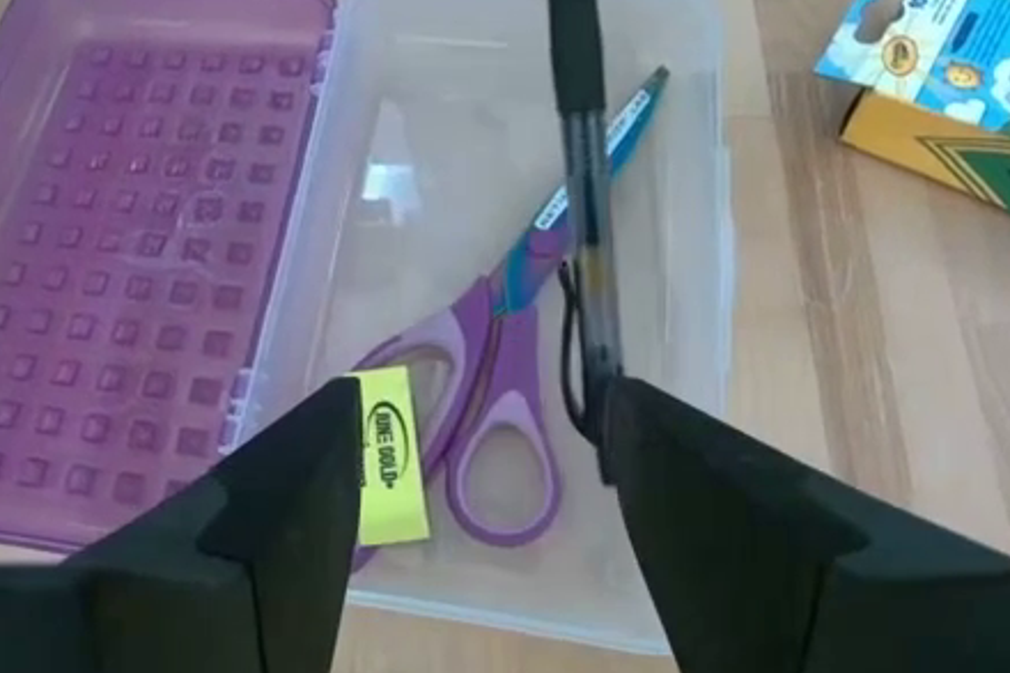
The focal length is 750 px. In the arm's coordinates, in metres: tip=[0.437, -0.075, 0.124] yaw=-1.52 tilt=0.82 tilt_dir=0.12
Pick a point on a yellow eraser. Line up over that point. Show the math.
Yellow eraser: at (393, 483)
Where the gripper would land: (489, 532)
Gap right in the picture ≈ -0.025 m
Gap up in the picture ≈ 0.011 m
Picture right, in the arm's axes = (cos(yaw), sin(yaw)) = (cos(-1.52), sin(-1.52)) = (0.051, -0.999)
Picture up, in the arm's axes = (-sin(yaw), cos(yaw)) = (0.999, 0.051)
Move = gap right * picture right + gap up * picture up = -0.025 * (0.051, -0.999) + 0.011 * (0.999, 0.051) = (0.010, 0.026) m
Goal = tip + move = (0.437, -0.075) + (0.010, 0.026) = (0.447, -0.049) m
Distance to move = sqrt(0.010^2 + 0.026^2) = 0.028 m
Lined up before moving (within 0.02 m)? 0.028 >= 0.02, so no
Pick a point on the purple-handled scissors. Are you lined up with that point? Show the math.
Purple-handled scissors: at (478, 331)
Where the gripper would land: (489, 532)
Gap right in the picture ≈ -0.001 m
Gap up in the picture ≈ 0.059 m
Picture right, in the arm's axes = (cos(yaw), sin(yaw)) = (cos(-1.52), sin(-1.52)) = (0.051, -0.999)
Picture up, in the arm's axes = (-sin(yaw), cos(yaw)) = (0.999, 0.051)
Move = gap right * picture right + gap up * picture up = -0.001 * (0.051, -0.999) + 0.059 * (0.999, 0.051) = (0.059, 0.004) m
Goal = tip + move = (0.437, -0.075) + (0.059, 0.004) = (0.496, -0.071) m
Distance to move = sqrt(0.059^2 + 0.004^2) = 0.059 m
Lined up (within 0.02 m)? 0.059 >= 0.02, so no
